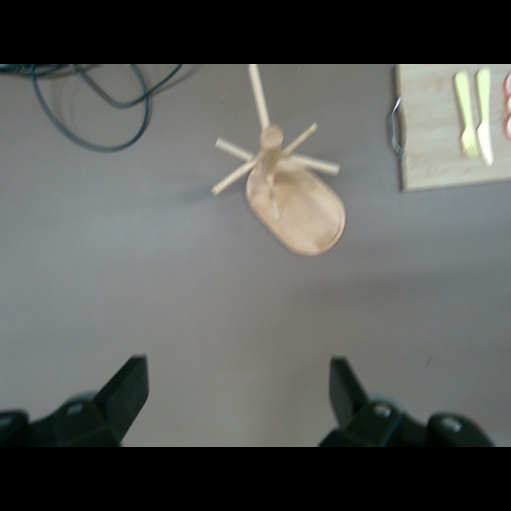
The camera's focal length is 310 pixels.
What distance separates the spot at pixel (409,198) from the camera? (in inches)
24.4
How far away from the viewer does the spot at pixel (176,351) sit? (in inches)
25.8
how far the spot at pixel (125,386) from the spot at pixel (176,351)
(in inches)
22.2
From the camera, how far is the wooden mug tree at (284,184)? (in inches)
24.0
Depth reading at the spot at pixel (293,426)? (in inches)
26.3
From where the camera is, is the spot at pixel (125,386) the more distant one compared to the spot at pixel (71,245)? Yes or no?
no
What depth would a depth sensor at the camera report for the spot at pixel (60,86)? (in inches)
23.9
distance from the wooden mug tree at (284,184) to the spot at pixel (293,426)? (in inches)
20.3
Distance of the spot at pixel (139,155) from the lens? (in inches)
24.4
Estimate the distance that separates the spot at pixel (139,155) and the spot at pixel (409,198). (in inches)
21.7
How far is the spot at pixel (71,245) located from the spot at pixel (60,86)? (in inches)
12.5
